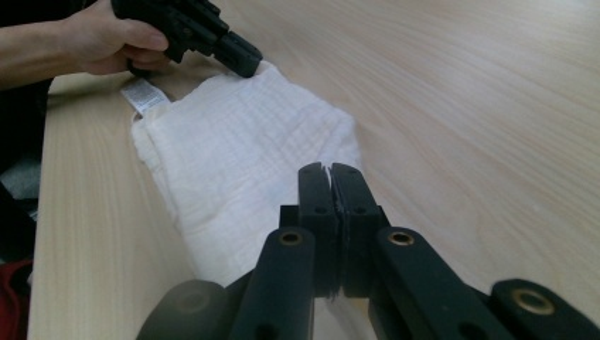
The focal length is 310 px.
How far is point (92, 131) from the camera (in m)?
0.306
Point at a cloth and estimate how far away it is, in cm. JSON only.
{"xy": [225, 142], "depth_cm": 24.6}
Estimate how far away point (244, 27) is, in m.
0.384
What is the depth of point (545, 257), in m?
0.149
